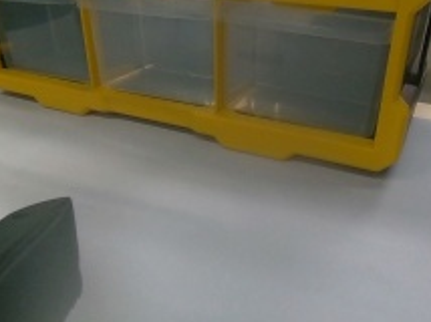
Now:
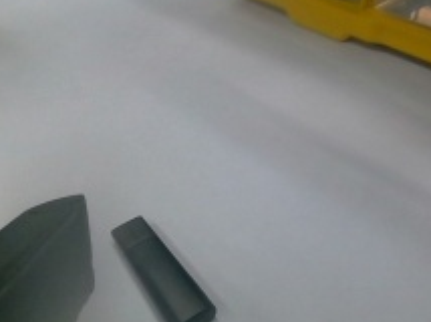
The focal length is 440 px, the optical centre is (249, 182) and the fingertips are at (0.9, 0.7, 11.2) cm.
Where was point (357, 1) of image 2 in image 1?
[89, 81]
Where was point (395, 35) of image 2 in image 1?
[120, 102]
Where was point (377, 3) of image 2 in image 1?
[104, 81]
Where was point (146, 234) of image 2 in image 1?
out of view
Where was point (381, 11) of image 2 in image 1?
[108, 87]
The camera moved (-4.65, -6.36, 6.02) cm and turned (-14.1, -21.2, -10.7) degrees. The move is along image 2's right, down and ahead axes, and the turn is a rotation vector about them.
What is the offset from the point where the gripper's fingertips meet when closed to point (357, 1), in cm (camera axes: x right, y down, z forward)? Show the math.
Match in image 1: (89, 81)
Lens distortion: small
With the camera's turn undone = (89, 81) rotated by (14.1, 21.2, 10.7) degrees = (284, -48)
Disparity in x = 284 - 357 = -73 px
Pixels from centre = 284 - 249 = 35 px
Depth = (focal length × move right - pixels from centre × move ahead) / disparity = (440 × (-4.65) - 35 × 6.02) / (-73) = (-2046 - 210.7) / (-73) = -2256.7 / (-73) = 30.9 cm
Right of the camera ≈ 7.7 cm
Down from the camera ≈ -12.9 cm
Offset = (right, down, depth) - fingertips = (7.7, -12.9, 30.9) - (0.9, 0.7, 11.2) = (6.8, -13.6, 19.7) cm
Between the fingers? no
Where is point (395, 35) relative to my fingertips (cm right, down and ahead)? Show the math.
Match in image 1: (120, 102)
Lens distortion: small
With the camera's turn undone = (120, 102) rotated by (14.1, 21.2, 10.7) degrees = (311, -22)
Disparity in x = 311 - 395 = -84 px
Pixels from centre = 311 - 249 = 62 px
Depth = (focal length × move right - pixels from centre × move ahead) / disparity = (440 × (-4.65) - 62 × 6.02) / (-84) = (-2046 - 373.24) / (-84) = -2419.24 / (-84) = 28.8 cm
Right of the camera ≈ 9.7 cm
Down from the camera ≈ -9.7 cm
Offset = (right, down, depth) - fingertips = (9.7, -9.7, 28.8) - (0.9, 0.7, 11.2) = (8.8, -10.4, 17.6) cm
Between the fingers? no
